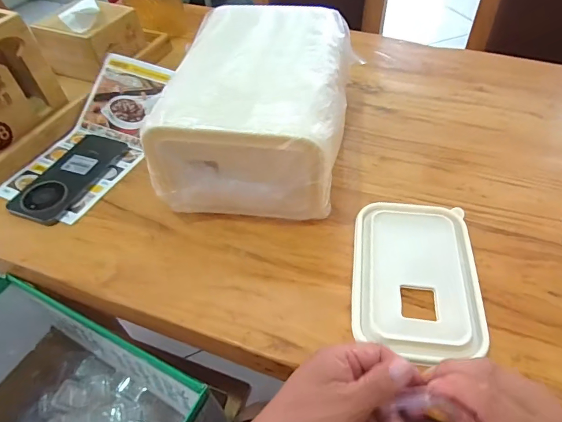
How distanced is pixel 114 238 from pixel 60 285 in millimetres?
75

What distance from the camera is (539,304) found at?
1.291 feet

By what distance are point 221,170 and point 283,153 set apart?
79 millimetres

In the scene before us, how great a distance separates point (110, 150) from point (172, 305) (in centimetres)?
28.8

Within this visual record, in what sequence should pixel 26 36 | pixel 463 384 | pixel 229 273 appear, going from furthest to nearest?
pixel 26 36 > pixel 229 273 > pixel 463 384

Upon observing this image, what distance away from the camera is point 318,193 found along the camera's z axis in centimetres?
44.1

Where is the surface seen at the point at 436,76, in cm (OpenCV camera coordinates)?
(28.8, -24.8, 69.6)

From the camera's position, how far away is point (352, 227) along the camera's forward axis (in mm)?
471

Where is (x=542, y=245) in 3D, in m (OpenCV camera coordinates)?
(0.315, 0.041, 0.445)

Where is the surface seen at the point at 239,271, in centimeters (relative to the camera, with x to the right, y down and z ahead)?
(-4.6, 6.8, 44.1)

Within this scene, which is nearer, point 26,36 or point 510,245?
point 510,245

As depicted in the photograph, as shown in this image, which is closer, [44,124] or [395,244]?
[395,244]

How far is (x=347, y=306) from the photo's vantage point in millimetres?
405

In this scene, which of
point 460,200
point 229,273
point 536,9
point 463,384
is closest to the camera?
point 463,384

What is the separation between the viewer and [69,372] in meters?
0.626

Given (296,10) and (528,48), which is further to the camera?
(528,48)

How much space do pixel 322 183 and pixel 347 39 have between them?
0.284 meters

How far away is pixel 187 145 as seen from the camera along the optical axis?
416mm

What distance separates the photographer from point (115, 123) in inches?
24.38

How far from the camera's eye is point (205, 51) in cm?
48.5

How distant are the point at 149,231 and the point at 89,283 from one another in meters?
0.089

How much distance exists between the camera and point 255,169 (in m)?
0.431

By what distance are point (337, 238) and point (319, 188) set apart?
0.070m
